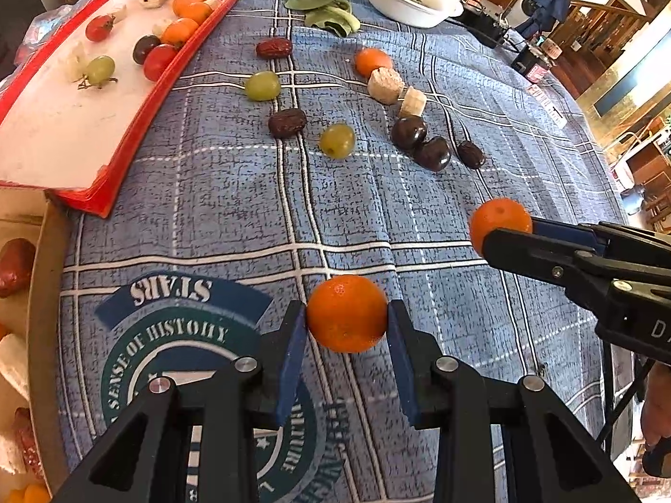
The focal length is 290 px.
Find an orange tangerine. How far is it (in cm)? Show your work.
Pixel: (346, 314)
Endpoints: (346, 274), (346, 353)
Size in pixels = 353 - 274 = 79 px
Actual size ~ 3.2 cm
Distance = focal length * actual size / size in pixels = 290 * 3.2 / 79 = 11.7 cm
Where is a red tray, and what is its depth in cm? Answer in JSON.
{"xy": [136, 129], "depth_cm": 13.7}
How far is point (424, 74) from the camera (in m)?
0.271
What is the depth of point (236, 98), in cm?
19.2
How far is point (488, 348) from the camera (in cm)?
17.2
